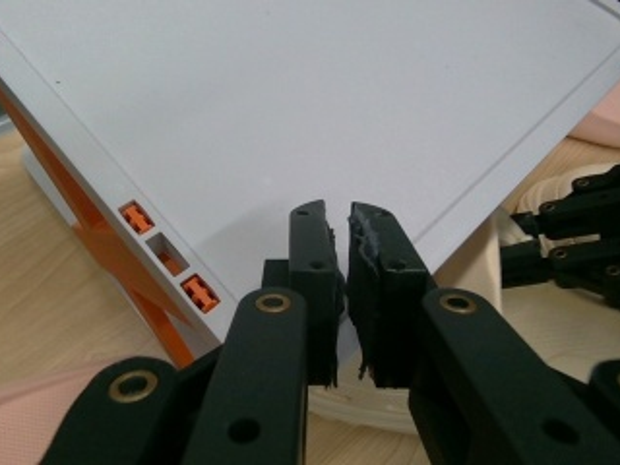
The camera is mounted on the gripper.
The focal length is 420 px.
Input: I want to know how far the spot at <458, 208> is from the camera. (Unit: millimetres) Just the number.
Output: 130
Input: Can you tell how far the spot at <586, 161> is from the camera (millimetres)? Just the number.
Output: 408
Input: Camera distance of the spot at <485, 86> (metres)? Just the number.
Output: 0.162
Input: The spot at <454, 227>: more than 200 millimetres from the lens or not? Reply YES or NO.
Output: NO
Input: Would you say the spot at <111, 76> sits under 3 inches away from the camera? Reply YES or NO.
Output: NO
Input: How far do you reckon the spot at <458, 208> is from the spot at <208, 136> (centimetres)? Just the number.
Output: 7.9
